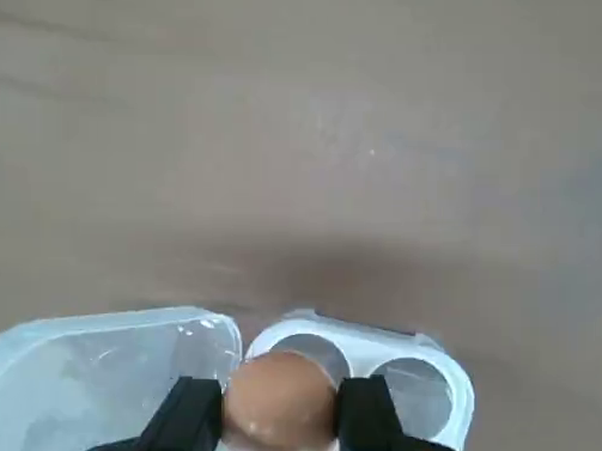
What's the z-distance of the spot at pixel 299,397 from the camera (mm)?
126
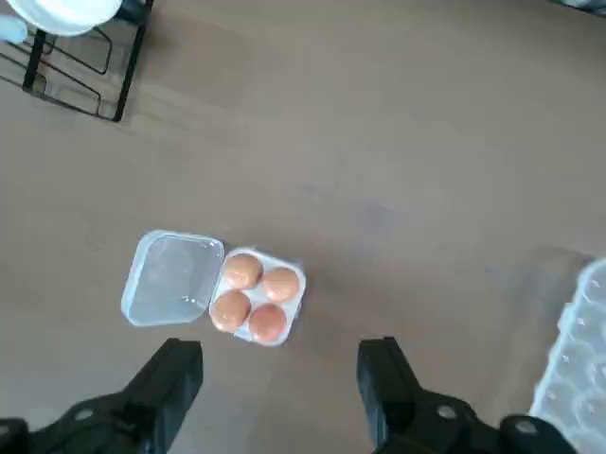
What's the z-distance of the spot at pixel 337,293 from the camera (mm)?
462
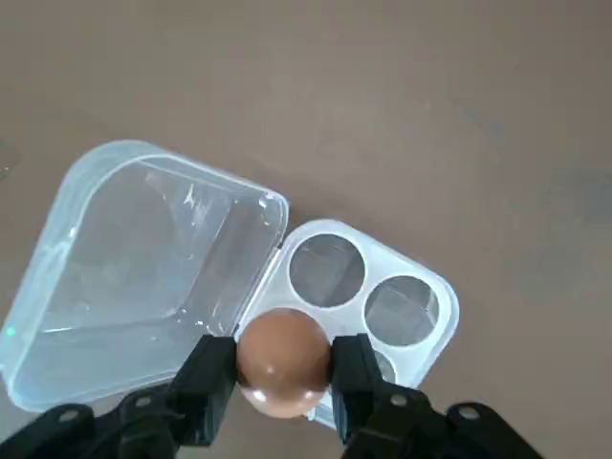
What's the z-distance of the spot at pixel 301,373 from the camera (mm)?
126
